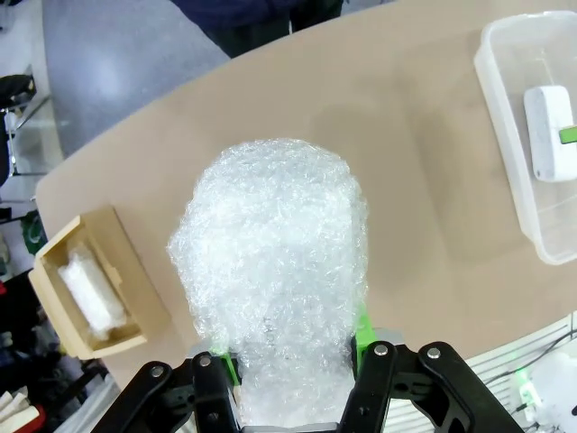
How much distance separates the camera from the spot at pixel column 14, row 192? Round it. 174 centimetres.
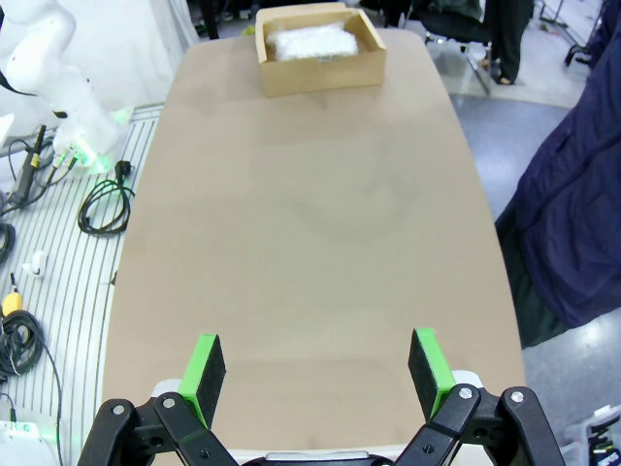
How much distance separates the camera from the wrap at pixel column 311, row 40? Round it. 67 centimetres.
